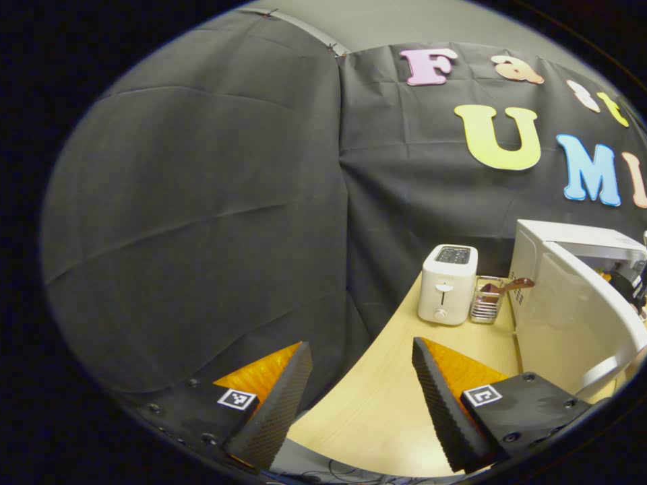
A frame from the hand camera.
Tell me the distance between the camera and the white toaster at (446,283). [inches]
16.8 inches
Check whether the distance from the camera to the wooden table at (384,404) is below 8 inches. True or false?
False
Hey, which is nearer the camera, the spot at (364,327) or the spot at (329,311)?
The spot at (329,311)
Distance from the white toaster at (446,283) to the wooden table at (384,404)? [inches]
12.9 inches
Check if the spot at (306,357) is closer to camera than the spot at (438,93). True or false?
True
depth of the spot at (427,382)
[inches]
3.2 inches
